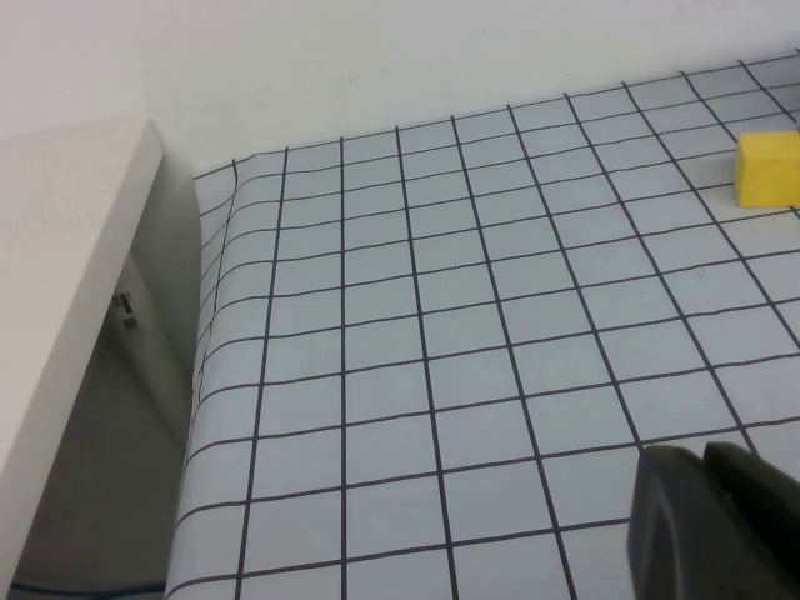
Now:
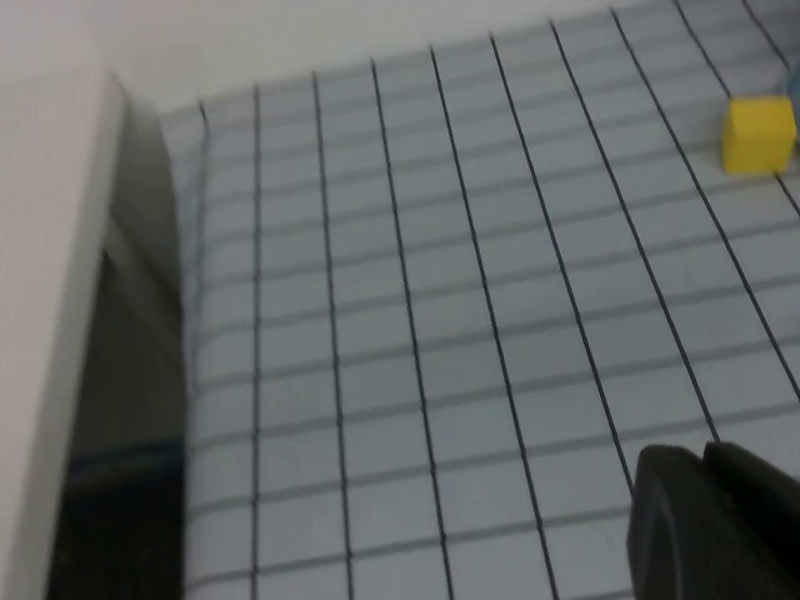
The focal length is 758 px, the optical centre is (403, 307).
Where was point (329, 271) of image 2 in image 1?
[343, 289]
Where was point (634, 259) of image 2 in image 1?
[650, 277]
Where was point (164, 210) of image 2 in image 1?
[189, 274]
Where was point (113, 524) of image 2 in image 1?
out of view
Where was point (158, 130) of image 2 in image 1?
[189, 190]
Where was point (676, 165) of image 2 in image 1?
[691, 203]
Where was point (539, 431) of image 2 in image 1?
[553, 428]
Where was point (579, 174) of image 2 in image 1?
[594, 210]
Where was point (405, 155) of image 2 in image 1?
[423, 201]
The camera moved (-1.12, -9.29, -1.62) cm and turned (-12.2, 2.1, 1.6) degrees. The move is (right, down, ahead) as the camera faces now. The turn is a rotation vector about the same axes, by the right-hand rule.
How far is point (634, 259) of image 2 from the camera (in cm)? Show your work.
Same point in image 1: (650, 277)
Lens distortion: small
With the camera's turn undone = (650, 277) rotated by (12.2, -2.1, -1.6) degrees = (624, 106)
Shift in y = 106 − 259 = -153 px
Pixels from centre = 106 − 307 = -201 px
Depth = (focal length × move down − pixels from centre × move ahead) / shift = (758 × (-9.29) − (-201) × (-1.62)) / (-153) = (-7041.82 − 325.62) / (-153) = -7367.44 / (-153) = 48.2 cm
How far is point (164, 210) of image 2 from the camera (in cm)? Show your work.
Same point in image 1: (189, 274)
Lens distortion: small
With the camera's turn undone = (189, 274) rotated by (12.2, -2.1, -1.6) degrees = (148, 114)
Shift in y = 114 − 210 = -96 px
Pixels from centre = 114 − 307 = -193 px
Depth = (focal length × move down − pixels from centre × move ahead) / shift = (758 × (-9.29) − (-193) × (-1.62)) / (-96) = (-7041.82 − 312.66) / (-96) = -7354.48 / (-96) = 76.6 cm
